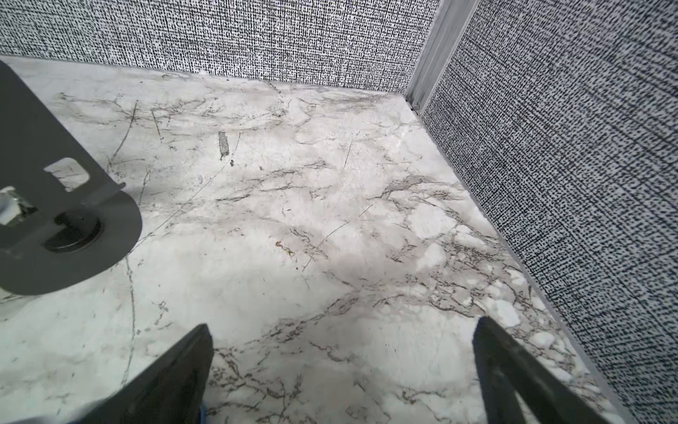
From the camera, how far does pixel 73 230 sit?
172 mm

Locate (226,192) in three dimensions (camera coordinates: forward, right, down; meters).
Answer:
(0.227, -0.099, -0.010)

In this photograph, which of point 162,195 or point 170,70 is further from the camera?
point 170,70

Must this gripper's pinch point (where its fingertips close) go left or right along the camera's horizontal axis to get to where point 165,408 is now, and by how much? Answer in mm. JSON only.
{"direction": "left", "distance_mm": 43}

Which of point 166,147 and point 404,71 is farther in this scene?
point 404,71

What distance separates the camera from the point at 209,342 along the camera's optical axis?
8.4 centimetres

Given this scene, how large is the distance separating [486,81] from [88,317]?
1.605 feet

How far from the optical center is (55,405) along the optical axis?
0.407 feet

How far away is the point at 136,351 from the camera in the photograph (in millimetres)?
143

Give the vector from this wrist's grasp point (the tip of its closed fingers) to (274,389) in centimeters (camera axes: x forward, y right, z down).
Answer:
(5.1, -3.3, 5.6)

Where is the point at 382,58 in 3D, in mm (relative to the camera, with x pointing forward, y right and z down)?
(424, 94, -242)

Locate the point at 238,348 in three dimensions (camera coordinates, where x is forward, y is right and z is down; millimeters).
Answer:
(154, -59, 88)

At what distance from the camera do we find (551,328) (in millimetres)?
205

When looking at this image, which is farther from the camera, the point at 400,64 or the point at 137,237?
the point at 400,64

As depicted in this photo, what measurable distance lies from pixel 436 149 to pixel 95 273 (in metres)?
0.379

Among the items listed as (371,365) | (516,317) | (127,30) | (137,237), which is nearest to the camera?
(371,365)

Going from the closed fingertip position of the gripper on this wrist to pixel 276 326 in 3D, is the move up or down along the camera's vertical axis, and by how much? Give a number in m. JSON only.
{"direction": "down", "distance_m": 0.030}

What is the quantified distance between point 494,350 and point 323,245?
149mm

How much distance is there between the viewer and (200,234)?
0.641ft

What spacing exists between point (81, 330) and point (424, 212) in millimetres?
288

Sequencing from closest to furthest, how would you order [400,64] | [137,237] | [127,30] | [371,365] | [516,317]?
[371,365]
[137,237]
[516,317]
[127,30]
[400,64]

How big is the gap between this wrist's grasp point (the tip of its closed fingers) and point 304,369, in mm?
80

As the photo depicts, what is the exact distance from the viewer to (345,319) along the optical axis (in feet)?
0.583

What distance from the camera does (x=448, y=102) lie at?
1.360 ft

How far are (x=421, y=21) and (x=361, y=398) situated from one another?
0.488 metres

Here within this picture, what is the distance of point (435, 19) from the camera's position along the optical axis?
0.397 m

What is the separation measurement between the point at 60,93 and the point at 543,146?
1.829ft
